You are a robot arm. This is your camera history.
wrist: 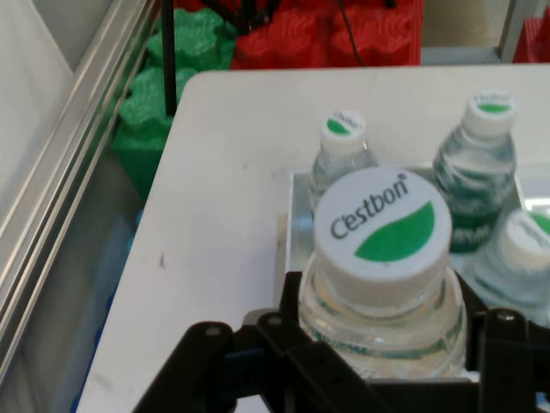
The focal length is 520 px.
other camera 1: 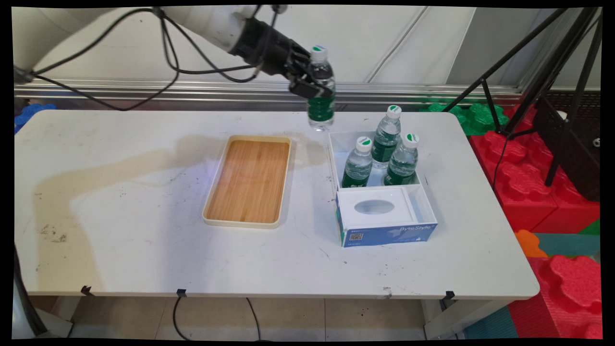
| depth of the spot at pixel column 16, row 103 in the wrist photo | 27 inches |
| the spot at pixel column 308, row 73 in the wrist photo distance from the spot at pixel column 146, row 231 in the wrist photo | 12 inches |
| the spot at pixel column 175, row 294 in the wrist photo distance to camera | 20 inches |
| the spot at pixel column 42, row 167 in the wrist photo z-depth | 27 inches |
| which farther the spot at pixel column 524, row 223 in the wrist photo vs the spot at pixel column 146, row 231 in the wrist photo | the spot at pixel column 146, row 231 in the wrist photo |
